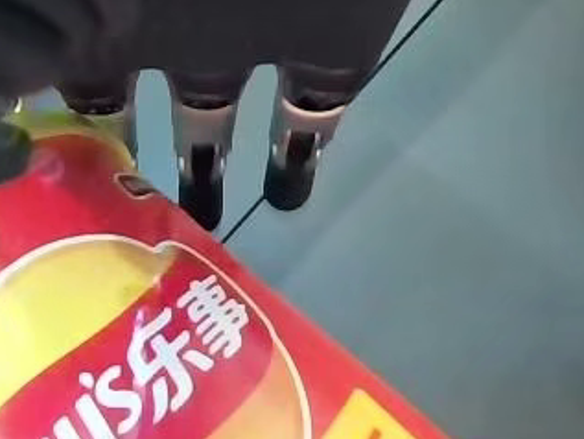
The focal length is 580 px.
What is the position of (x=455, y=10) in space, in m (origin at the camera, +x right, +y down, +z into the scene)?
(0.078, -0.103, 0.320)

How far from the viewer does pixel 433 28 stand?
319 mm

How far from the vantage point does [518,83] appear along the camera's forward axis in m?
0.31

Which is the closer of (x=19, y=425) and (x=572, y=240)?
(x=19, y=425)

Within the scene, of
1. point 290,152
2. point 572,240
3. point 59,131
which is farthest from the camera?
point 572,240

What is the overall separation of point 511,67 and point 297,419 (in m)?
0.27

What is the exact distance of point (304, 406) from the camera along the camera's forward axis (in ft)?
0.29

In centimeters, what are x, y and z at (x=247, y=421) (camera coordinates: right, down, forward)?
(-0.6, 3.0, 8.4)

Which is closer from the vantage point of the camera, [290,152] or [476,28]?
[290,152]

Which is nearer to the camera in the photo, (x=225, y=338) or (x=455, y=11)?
(x=225, y=338)

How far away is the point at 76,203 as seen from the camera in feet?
0.31

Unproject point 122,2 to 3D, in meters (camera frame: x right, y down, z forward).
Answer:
(-0.020, -0.025, 0.067)

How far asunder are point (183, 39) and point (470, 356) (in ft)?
0.82

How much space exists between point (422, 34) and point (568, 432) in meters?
0.20

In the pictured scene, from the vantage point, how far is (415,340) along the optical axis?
0.29m

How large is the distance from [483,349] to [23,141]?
263mm

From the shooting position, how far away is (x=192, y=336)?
0.09m

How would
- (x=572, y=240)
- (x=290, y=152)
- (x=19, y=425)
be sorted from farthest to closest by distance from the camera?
(x=572, y=240) → (x=290, y=152) → (x=19, y=425)

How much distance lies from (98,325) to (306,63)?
0.163 feet

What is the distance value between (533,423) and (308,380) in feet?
0.75

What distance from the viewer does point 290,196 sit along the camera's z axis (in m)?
0.15

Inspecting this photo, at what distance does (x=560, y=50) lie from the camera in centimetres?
31.4

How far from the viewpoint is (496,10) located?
0.32 metres
